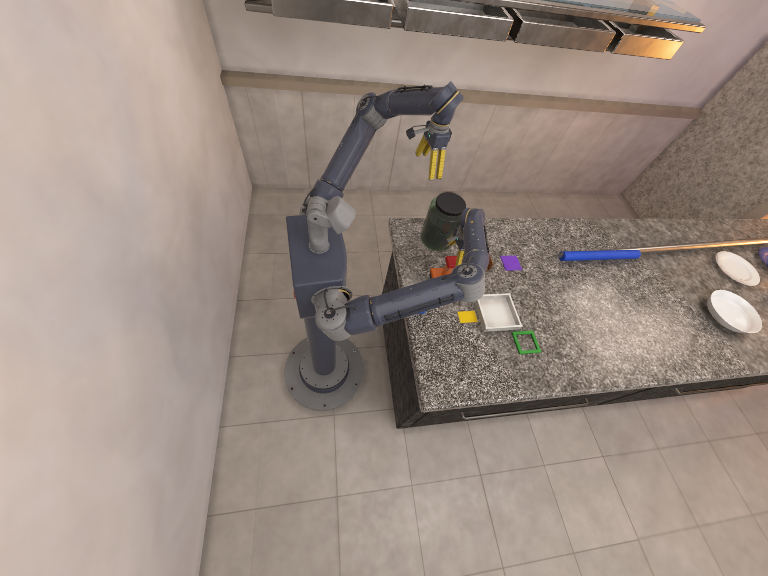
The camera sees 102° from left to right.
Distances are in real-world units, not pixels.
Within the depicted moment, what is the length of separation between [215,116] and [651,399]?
148.27 inches

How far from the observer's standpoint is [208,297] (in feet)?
6.025

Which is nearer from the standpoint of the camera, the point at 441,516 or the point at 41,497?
the point at 41,497

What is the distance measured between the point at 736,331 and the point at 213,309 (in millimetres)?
2894

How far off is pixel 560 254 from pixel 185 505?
230.1 cm

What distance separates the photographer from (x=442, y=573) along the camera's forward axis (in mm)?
1702

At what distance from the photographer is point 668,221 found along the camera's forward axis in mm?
2111

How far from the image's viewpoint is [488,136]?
288.5cm

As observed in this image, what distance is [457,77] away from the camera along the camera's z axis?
247.6 centimetres

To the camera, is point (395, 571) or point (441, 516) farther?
point (441, 516)

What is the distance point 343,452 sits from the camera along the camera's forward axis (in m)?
1.947

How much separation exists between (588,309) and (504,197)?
7.102 feet

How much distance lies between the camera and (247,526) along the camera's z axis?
170.0 centimetres

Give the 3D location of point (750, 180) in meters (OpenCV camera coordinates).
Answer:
(3.064, -0.899, 2.614)

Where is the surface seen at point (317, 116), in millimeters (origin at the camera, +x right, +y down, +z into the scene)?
(-540, -1392, 2537)

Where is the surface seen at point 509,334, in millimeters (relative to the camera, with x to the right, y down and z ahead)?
(597, 221, 1487)

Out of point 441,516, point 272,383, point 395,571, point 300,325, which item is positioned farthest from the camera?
point 300,325

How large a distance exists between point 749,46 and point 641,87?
0.782 meters

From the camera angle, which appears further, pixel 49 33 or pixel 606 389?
pixel 606 389

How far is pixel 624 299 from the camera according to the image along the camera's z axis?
1695 millimetres

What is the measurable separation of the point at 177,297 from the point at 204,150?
95.4 centimetres

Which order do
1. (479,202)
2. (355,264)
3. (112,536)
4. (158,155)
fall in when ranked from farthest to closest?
1. (479,202)
2. (355,264)
3. (158,155)
4. (112,536)

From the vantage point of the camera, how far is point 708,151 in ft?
9.488
